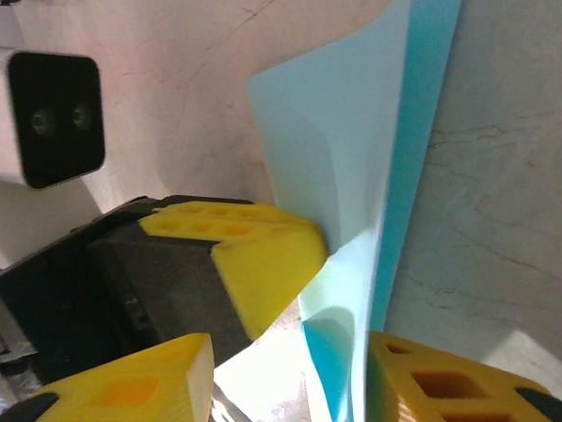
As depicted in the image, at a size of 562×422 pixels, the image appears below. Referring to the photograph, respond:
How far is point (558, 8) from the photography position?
0.07 metres

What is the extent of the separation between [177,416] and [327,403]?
0.377 feet

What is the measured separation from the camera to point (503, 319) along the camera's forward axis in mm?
91

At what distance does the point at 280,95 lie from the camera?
12.9cm

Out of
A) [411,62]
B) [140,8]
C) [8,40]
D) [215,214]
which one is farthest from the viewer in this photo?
[8,40]

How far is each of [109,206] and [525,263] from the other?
0.41 meters

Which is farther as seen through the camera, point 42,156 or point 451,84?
point 42,156

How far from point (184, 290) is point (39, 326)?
0.04 m

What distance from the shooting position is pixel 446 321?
10.5cm

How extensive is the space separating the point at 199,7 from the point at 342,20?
0.08 m

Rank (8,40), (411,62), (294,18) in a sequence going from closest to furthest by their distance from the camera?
(411,62) < (294,18) < (8,40)

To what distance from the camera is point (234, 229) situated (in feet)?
0.42

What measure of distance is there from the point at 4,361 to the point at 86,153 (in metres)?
0.07

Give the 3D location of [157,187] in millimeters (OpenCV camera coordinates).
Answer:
(-88, -16, 263)

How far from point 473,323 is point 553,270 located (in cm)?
2.7

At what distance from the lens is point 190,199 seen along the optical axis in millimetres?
158

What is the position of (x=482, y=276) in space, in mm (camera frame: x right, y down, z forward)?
(50, 16, 92)

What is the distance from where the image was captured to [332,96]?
0.11 metres

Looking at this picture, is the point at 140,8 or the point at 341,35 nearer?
the point at 341,35

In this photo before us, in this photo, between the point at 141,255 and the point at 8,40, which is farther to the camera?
the point at 8,40

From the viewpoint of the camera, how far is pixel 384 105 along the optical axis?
9.7cm

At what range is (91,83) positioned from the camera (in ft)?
0.46

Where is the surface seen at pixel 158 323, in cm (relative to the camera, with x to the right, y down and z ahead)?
(-4.1, 3.8, 12.4)
